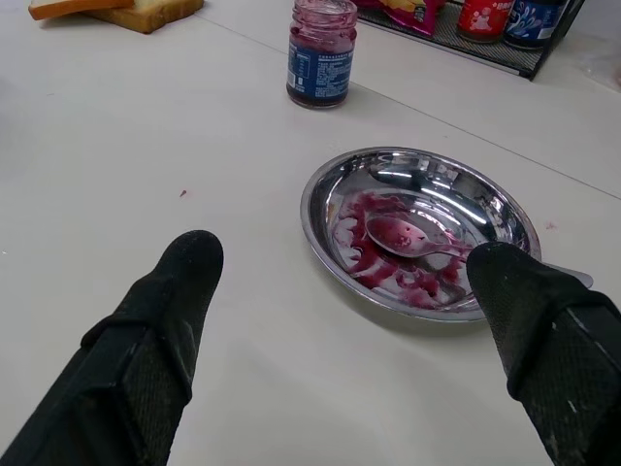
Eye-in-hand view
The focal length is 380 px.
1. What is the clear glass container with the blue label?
It is a jar with some dark red, jam-like spread left inside.
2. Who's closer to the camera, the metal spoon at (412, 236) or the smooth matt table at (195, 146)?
The metal spoon.
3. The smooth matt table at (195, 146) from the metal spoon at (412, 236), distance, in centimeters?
18.0 cm.
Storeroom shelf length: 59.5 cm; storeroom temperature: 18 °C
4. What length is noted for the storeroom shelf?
59.5 cm
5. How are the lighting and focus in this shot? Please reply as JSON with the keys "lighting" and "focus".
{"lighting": "bright and fairly even", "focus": "mostly clear"}
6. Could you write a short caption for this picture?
A robot gripper reaches over a white table towards a messy steel dish.
